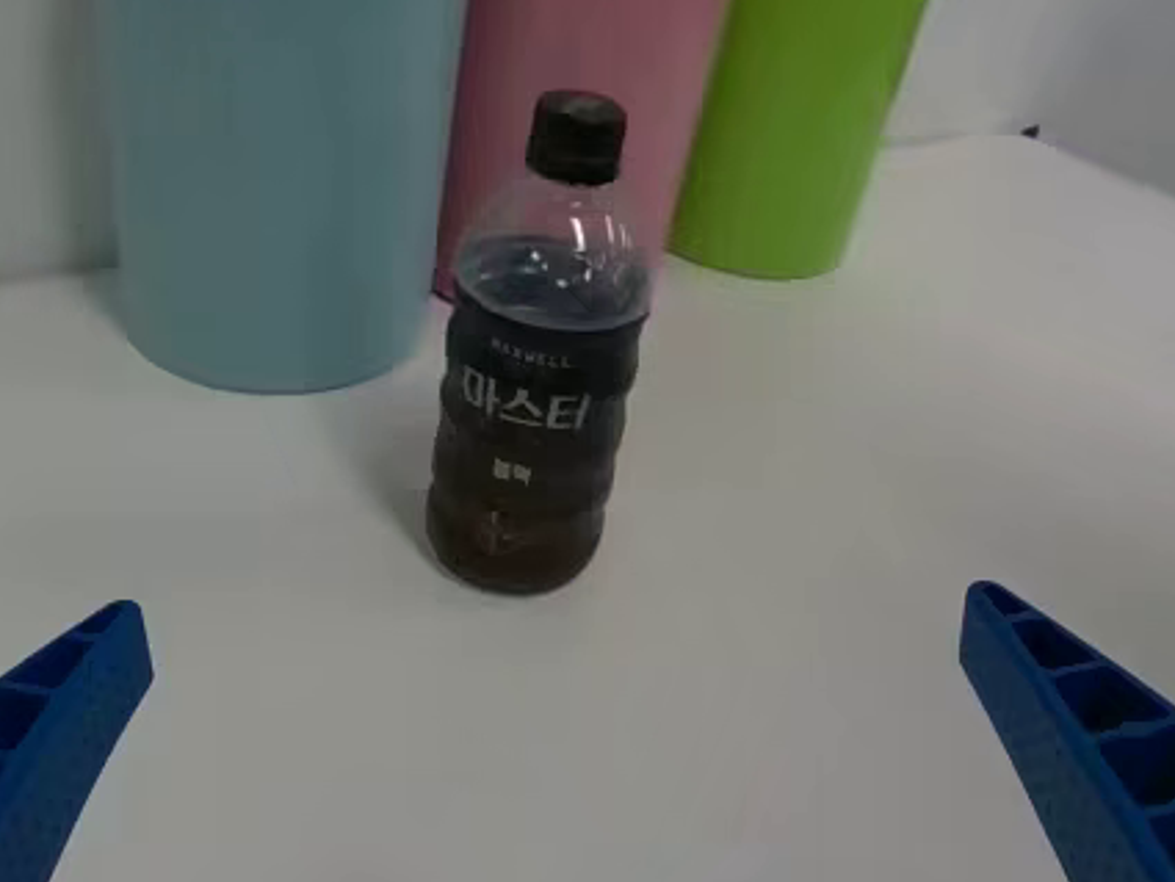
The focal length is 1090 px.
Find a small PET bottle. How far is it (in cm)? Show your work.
Pixel: (543, 355)
Endpoints: (446, 331), (638, 354)
Span in pixels = √((638 − 446)² + (354 − 331)²) = 193 px
Actual span ≈ 6.6 cm
Distance = focal length × actual span / span in pixels = 1090 × 6.6 / 193 = 37.3 cm
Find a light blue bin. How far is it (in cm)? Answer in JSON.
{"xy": [275, 98], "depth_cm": 43.1}
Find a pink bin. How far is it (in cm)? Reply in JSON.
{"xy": [590, 42], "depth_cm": 51.4}
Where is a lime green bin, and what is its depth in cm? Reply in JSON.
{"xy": [808, 70], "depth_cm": 62.0}
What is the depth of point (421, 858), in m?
0.30
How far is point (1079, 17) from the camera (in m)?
1.02
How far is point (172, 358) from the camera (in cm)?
49.5
